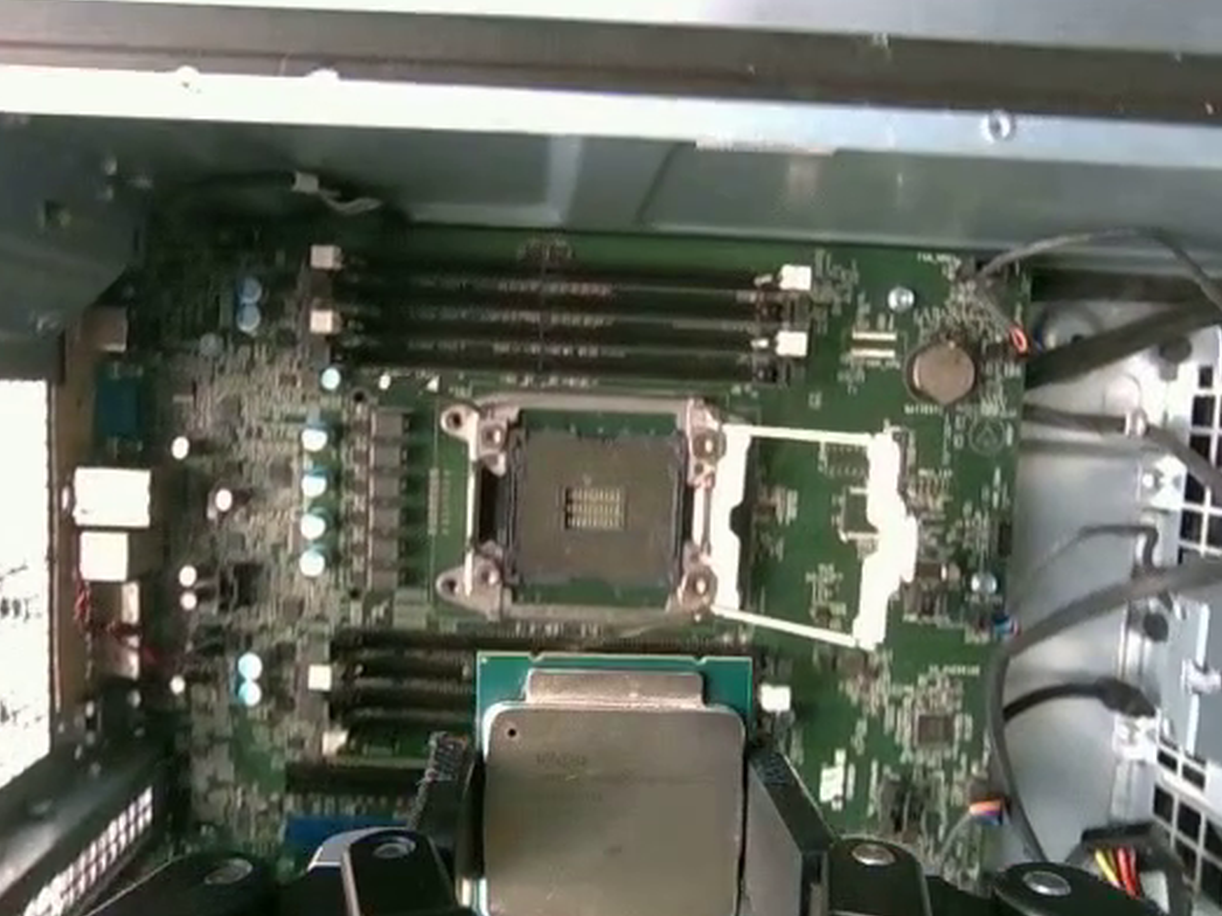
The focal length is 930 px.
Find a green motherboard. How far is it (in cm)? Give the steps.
Location: (468, 440)
Endpoints: (172, 533), (1008, 542)
Span in pixels = √((1008 - 172)² + (542 - 533)²) = 836 px
Physical span ≈ 28.3 cm
Distance = focal length · physical span / span in pixels = 930 · 28.3 / 836 = 31.5 cm
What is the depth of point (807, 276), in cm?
29.0
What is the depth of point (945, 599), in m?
0.32
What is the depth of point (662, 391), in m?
0.31
